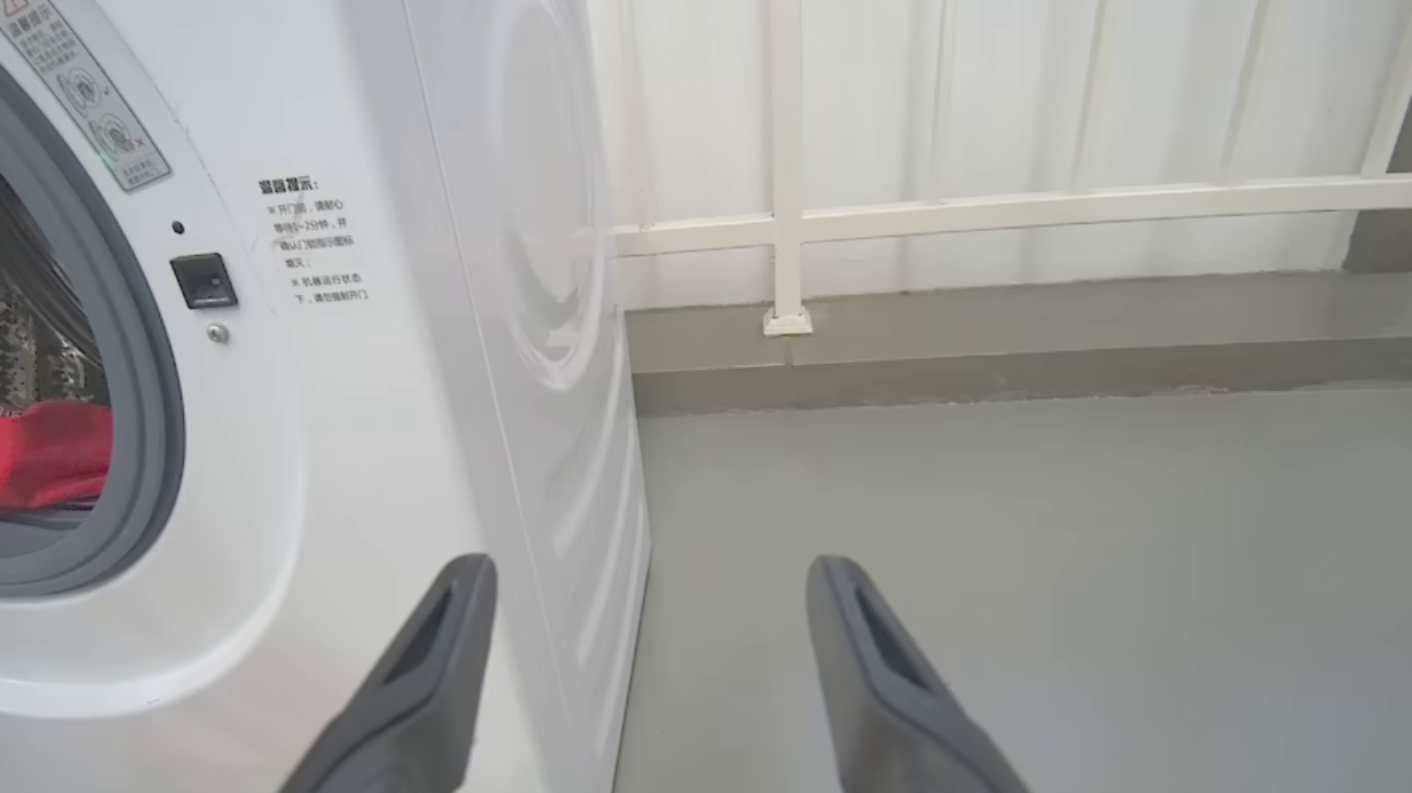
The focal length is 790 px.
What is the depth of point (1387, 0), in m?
0.891
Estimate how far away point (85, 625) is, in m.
0.435
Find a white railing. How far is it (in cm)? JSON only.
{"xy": [800, 225], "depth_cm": 101.8}
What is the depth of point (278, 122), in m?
0.259
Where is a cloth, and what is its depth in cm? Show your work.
Location: (10, 462)
Endpoints: (3, 406), (9, 512)
Size in pixels = √((9 - 3)² + (512 - 406)²) = 106 px
Actual size ≈ 6.3 cm
Depth = focal length × actual size / size in pixels = 790 × 6.3 / 106 = 47.0 cm
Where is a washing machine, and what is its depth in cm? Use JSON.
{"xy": [124, 141], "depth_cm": 28.6}
